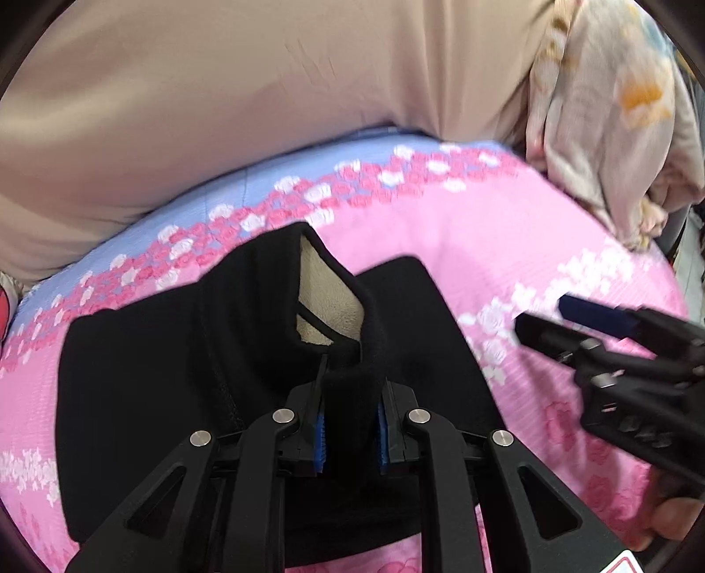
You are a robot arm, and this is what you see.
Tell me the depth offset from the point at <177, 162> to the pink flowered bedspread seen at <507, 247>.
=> -3.8 centimetres.
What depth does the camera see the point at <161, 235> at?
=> The point at <161, 235> sits about 32.4 centimetres away.
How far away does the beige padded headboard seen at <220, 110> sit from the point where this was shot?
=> I'd estimate 24.8 centimetres.
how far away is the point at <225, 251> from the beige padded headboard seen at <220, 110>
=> ~18.2 centimetres
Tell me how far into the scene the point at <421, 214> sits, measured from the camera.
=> Somewhere near 29.1 centimetres.
